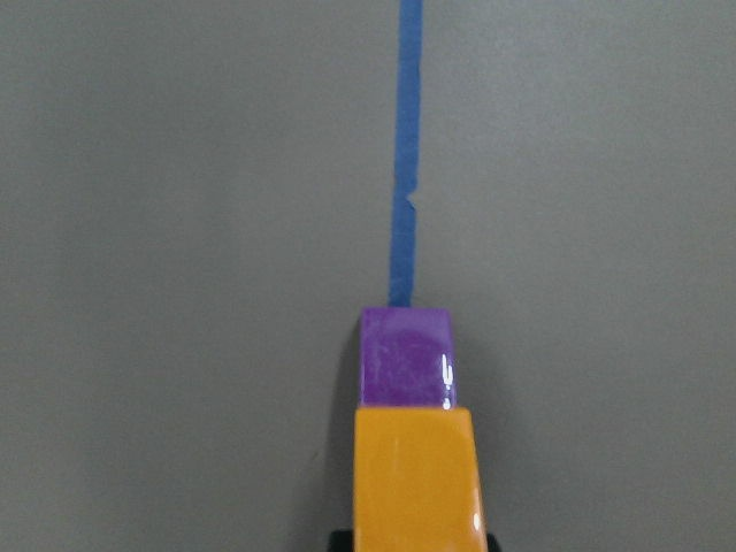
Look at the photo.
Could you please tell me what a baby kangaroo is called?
A joey
Compute the depth of the orange block seen at (x=414, y=476) in camera coordinates. I need it in inches. Reply in plain English.
The orange block seen at (x=414, y=476) lies at roughly 5.5 in from the camera.
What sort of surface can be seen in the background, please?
A plain grey surface
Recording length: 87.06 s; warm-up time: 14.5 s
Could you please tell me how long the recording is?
The recording is 87.06 s long.
So how far away from us is the spot at pixel (x=365, y=399) in this picture (inches)? Reply in plain English.
The camera's distance to the spot at pixel (x=365, y=399) comes out to 6.7 in.
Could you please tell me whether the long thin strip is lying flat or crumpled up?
The strip is lying flat.
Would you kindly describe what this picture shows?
An orange block is in front of a purple block, with a narrow blue strip leading away beyond them.
In terms of distance to the camera, which is greater: the purple block seen at (x=405, y=358) or the spot at pixel (x=667, y=196)? Reply in plain English.
In terms of distance to the camera, between the purple block seen at (x=405, y=358) and the spot at pixel (x=667, y=196) the larger belongs to the spot at pixel (x=667, y=196).
